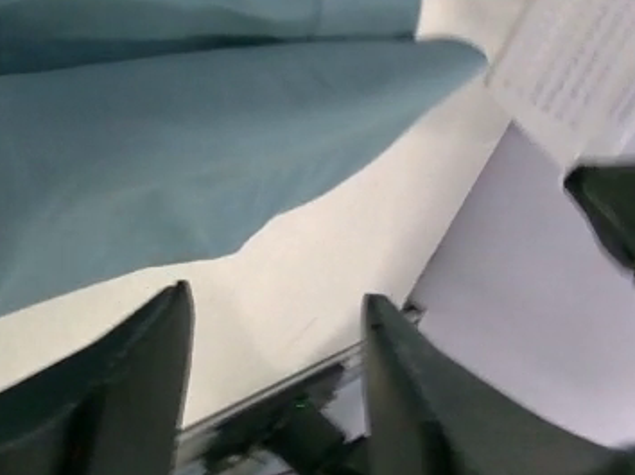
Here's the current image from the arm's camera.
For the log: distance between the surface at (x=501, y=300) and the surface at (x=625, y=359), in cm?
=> 15.2
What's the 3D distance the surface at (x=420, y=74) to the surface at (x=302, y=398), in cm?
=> 40.7
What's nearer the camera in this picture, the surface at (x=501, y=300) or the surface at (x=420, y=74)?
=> surface at (x=420, y=74)
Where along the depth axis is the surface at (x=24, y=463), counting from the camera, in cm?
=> 7.0
